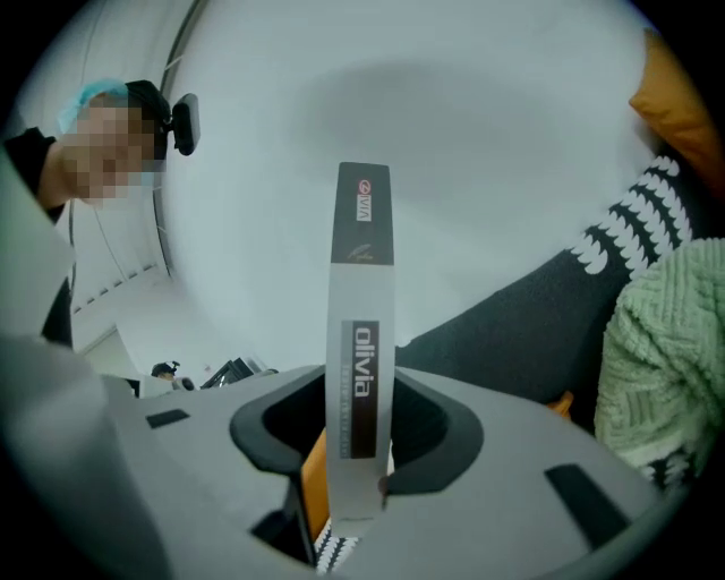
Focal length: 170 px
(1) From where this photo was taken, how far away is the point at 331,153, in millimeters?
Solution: 290 mm
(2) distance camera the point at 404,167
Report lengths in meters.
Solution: 0.251 m
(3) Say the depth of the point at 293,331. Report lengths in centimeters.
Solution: 61.1 cm
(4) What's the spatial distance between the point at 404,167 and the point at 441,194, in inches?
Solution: 3.0 in
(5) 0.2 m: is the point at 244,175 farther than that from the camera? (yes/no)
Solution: Yes
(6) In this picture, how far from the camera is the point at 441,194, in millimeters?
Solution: 246 mm
